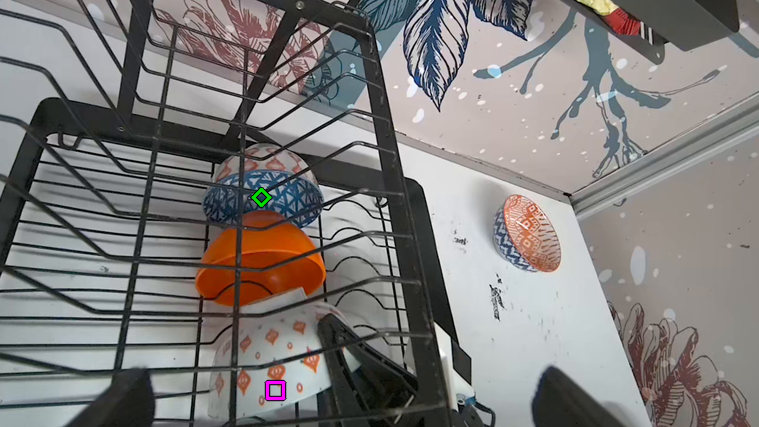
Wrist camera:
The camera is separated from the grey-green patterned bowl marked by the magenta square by 24.0 centimeters.
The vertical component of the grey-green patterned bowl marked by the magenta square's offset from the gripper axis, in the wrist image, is 13.7 centimeters down.
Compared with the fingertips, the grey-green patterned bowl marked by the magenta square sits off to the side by 3.8 centimeters to the left.
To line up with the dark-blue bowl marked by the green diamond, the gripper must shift left.
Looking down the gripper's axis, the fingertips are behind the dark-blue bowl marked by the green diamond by 24.5 centimeters.
